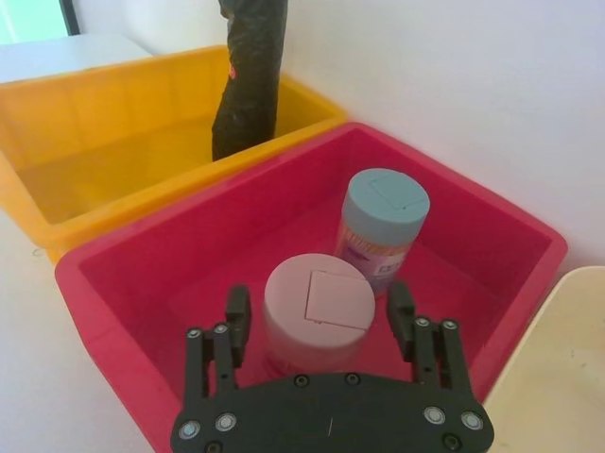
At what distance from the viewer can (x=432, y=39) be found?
25.0 centimetres

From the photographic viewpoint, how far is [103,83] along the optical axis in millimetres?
312

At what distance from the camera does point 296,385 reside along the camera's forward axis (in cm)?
11.5

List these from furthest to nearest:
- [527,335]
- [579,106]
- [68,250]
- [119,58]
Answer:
[119,58] > [579,106] > [68,250] > [527,335]

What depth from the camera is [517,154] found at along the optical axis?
0.24m

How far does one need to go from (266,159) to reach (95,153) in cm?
18.5

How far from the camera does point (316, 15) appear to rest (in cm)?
30.6

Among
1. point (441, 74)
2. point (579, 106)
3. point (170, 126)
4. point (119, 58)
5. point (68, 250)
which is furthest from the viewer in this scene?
point (119, 58)

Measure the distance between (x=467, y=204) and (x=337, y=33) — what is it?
0.560ft

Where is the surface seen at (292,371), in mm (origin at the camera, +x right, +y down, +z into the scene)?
(-5, 66, 168)

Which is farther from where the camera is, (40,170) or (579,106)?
(40,170)

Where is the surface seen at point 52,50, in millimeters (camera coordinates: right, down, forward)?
(-322, -226, 471)

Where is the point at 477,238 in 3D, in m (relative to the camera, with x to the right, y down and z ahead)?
(0.123, 0.009, 0.262)

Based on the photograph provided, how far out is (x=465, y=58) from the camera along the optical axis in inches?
9.47

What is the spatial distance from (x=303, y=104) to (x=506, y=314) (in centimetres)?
23.8

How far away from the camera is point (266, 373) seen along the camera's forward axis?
8.30 inches

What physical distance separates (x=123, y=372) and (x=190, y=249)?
0.10 m

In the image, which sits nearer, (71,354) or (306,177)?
(71,354)

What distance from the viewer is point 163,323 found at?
0.747ft

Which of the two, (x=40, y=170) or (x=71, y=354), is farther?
(x=40, y=170)

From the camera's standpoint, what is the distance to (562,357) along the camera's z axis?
9.44 inches

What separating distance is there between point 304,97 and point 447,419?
0.29 m

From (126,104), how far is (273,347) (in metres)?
0.28
